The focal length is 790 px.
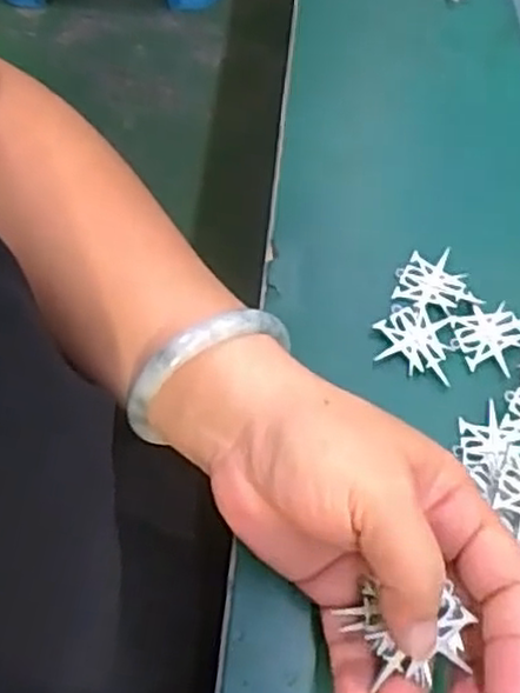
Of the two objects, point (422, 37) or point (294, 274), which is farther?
point (422, 37)

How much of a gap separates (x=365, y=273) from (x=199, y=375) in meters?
0.124

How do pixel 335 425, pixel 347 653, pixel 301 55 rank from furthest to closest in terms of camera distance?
pixel 301 55 → pixel 347 653 → pixel 335 425

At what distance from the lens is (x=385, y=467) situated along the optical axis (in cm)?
25.4

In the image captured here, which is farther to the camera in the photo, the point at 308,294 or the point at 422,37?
the point at 422,37

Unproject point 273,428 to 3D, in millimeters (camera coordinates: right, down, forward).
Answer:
(4, 26, 264)

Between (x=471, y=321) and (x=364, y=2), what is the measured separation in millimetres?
208

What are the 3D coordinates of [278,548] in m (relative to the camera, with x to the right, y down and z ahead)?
(0.006, 0.069, 0.290)

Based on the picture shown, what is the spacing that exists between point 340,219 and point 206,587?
0.186 m

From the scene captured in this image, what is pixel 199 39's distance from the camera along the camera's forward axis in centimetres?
135.7

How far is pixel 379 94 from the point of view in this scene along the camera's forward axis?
425 millimetres

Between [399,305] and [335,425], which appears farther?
[399,305]

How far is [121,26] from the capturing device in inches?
54.16

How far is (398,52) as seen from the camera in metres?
0.441

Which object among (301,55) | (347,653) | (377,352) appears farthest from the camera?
(301,55)

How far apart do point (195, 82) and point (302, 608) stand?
1.129 m

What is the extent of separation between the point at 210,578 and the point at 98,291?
164 millimetres

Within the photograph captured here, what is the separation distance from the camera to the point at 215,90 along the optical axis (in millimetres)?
1307

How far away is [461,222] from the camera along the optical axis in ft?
1.275

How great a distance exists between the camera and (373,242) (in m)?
0.387

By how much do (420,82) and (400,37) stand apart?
0.037 metres

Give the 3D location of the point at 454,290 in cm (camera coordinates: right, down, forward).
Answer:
(9.1, -2.7, 37.0)

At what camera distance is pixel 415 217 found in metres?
0.393
